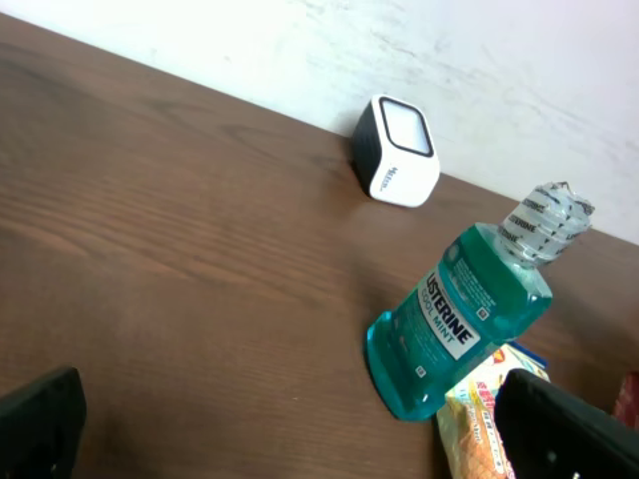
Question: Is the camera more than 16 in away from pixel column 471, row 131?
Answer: Yes.

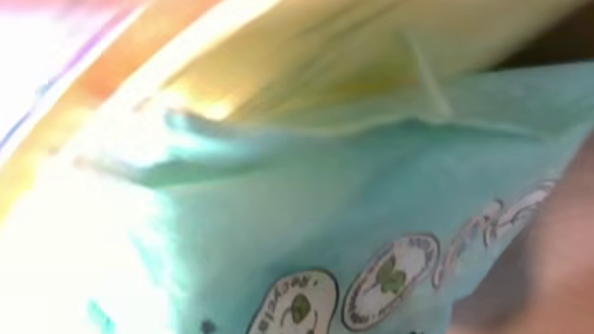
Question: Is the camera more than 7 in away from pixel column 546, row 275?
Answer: No.

